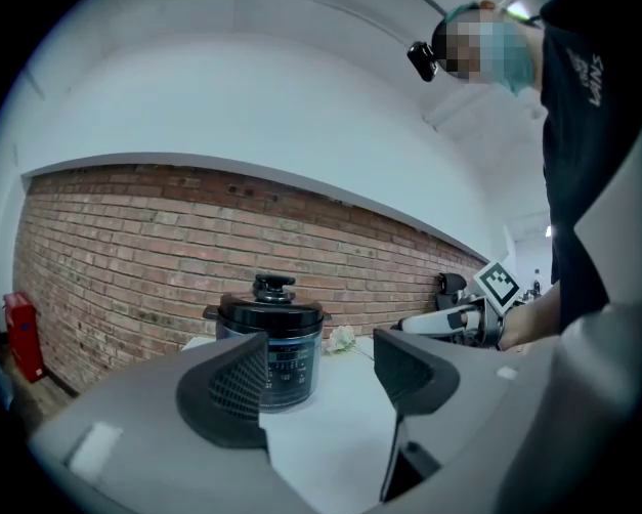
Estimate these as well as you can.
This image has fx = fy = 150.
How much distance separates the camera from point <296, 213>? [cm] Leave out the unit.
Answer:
69
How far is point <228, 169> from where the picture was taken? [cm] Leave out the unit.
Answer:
53
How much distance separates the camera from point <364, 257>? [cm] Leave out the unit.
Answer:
80
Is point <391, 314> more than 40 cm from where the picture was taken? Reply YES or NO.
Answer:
YES.
